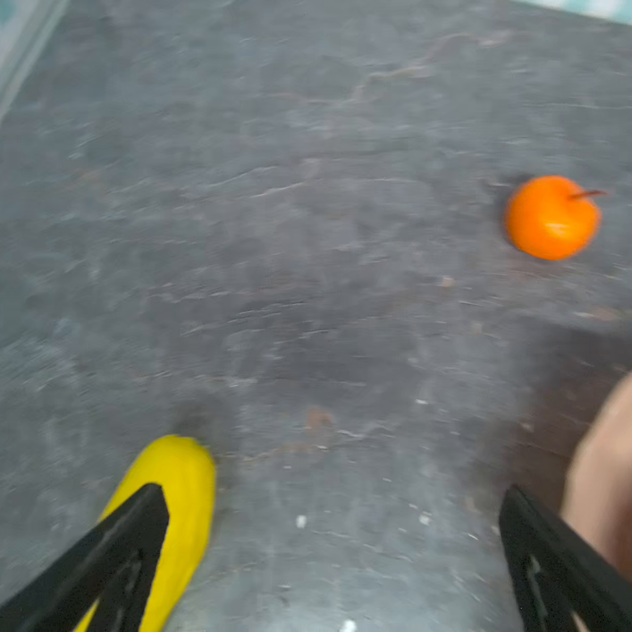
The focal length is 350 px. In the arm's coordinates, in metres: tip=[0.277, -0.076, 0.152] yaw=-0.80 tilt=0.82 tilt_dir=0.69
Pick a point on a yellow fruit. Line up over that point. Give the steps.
Yellow fruit: pixel (174, 464)
Going straight down, the gripper lands at: (306, 472)
Gap right in the picture ≈ -0.070 m
Gap up in the picture ≈ 0.007 m
Picture right, in the arm's axes = (cos(yaw), sin(yaw)) = (cos(-0.80), sin(-0.80)) = (0.697, -0.717)
Picture up, in the arm's axes = (-sin(yaw), cos(yaw)) = (0.717, 0.697)
Move = gap right · picture right + gap up · picture up = -0.070 · (0.697, -0.717) + 0.007 · (0.717, 0.697) = (-0.044, 0.055) m
New position = tip + move = (0.277, -0.076) + (-0.044, 0.055) = (0.233, -0.021) m
Length of the move = √((-0.044)² + 0.055²) = 0.070 m
Lined up to begin with (within 0.02 m)? 0.070 ≥ 0.02, so no
